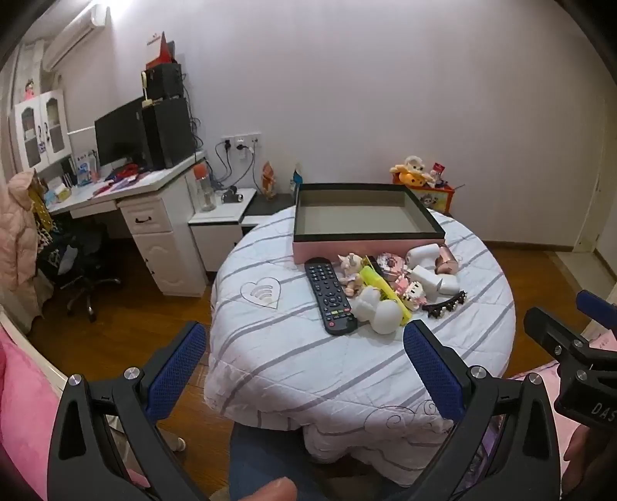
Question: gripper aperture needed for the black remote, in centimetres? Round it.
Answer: Close to 4 cm.

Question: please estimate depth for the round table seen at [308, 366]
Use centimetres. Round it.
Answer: 27 cm, roughly.

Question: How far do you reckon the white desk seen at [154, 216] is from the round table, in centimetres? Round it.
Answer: My estimate is 105 cm.

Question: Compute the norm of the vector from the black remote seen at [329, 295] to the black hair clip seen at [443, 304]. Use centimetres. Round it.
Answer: They're about 18 cm apart.

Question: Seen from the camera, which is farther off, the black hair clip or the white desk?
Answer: The white desk, it's more distant.

